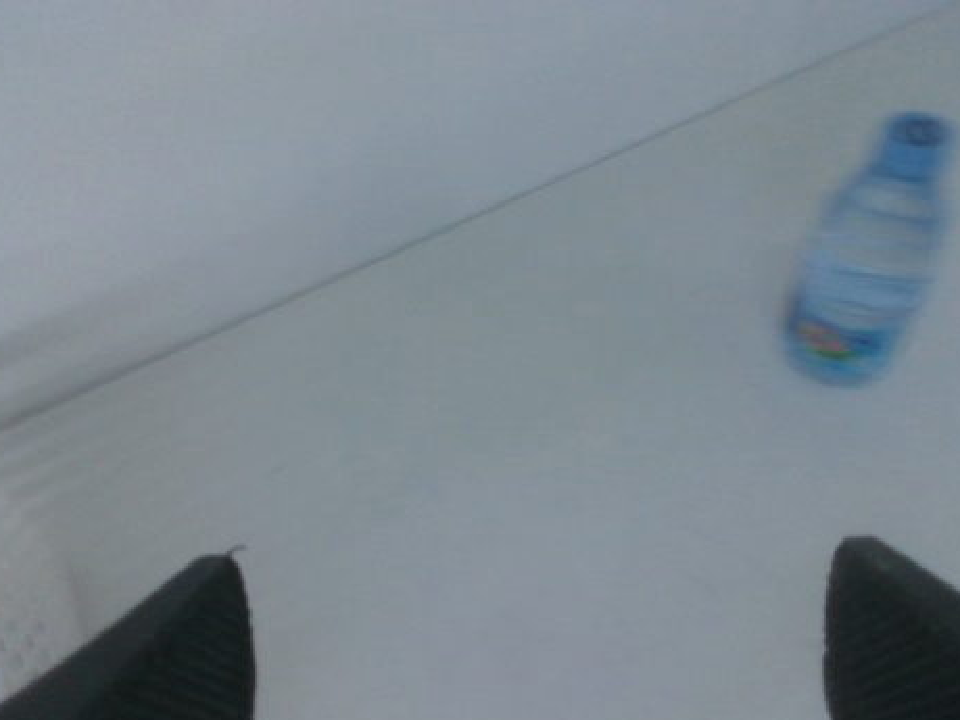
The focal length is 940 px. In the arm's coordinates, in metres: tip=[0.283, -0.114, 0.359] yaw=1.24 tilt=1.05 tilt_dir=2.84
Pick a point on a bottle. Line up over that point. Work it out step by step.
Bottle: at (869, 264)
Going straight down, the gripper lands: below the picture
Gap right in the picture ≈ 0.154 m
Gap up in the picture ≈ 0.261 m
Picture right, in the arm's axes = (cos(yaw), sin(yaw)) = (cos(1.24), sin(1.24)) = (0.325, 0.946)
Picture up, in the arm's axes = (-sin(yaw), cos(yaw)) = (-0.946, 0.325)
Move = gap right · picture right + gap up · picture up = 0.154 · (0.325, 0.946) + 0.261 · (-0.946, 0.325) = (-0.197, 0.231) m
Goal = tip + move = (0.283, -0.114) + (-0.197, 0.231) = (0.086, 0.117) m
Distance to move = √((-0.197)² + 0.231²) = 0.304 m
Already lined up (within 0.02 m)? 0.304 ≥ 0.02, so no
